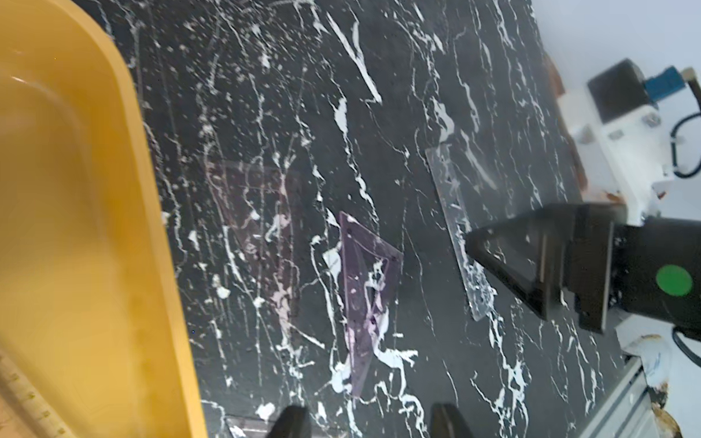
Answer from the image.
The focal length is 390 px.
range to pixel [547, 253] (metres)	0.241
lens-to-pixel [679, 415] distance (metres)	0.527
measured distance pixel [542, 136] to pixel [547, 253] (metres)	0.301
